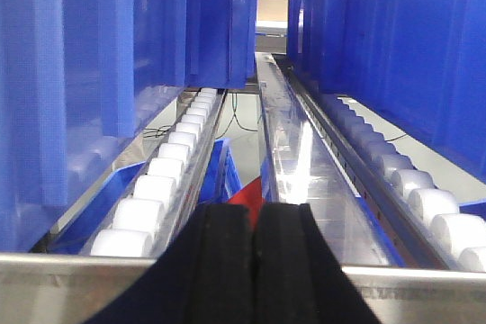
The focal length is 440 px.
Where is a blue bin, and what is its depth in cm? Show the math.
Location: (223, 58)
Endpoints: (201, 23), (255, 28)
Size in pixels = √((255 − 201)² + (28 − 23)²) = 54 px
Actual size ≈ 8.0 cm
Depth = focal length × actual size / size in pixels = 440 × 8.0 / 54 = 65.2 cm
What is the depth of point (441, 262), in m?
0.251
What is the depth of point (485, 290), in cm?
16.1
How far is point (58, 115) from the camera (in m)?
0.211
